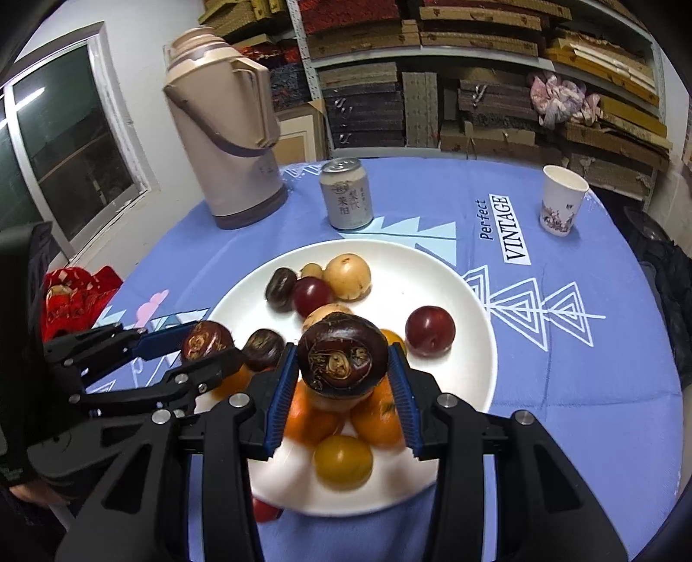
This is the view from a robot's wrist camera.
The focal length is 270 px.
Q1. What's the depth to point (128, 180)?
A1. 0.991 metres

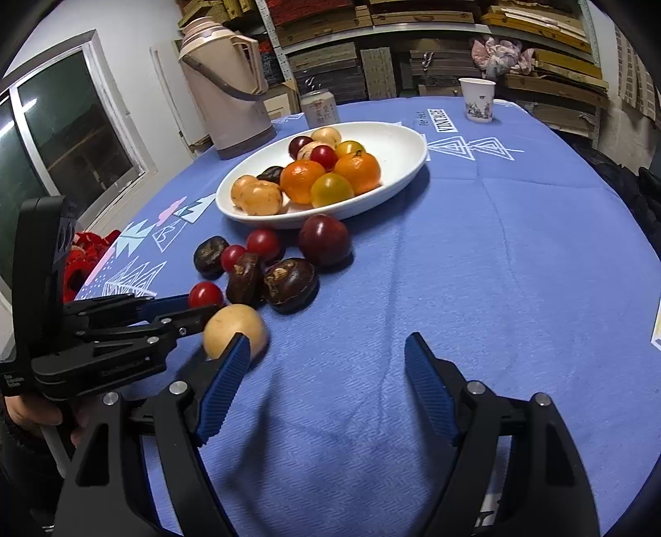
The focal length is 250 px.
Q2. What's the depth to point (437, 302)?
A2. 0.150 metres

